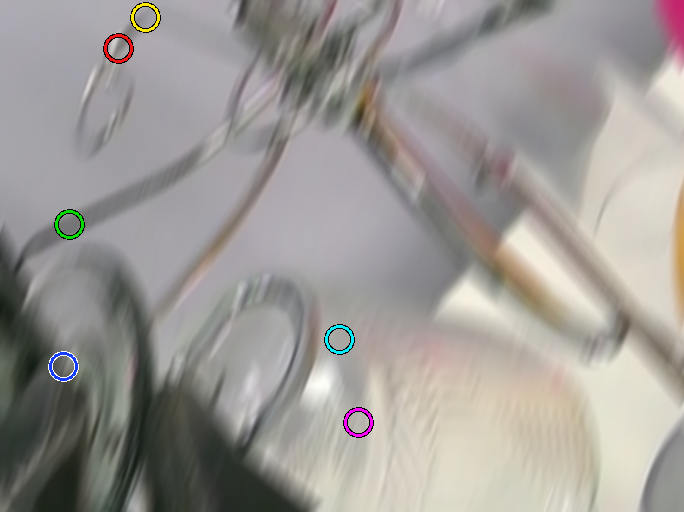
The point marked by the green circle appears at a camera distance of 22.7 in.
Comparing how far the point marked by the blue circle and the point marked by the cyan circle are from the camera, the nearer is the point marked by the blue circle.
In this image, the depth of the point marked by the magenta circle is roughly 6.2 in.
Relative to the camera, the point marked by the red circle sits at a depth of 21.4 in.
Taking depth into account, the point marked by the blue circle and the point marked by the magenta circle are 2.1 in apart.
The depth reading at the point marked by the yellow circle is 21.4 in.
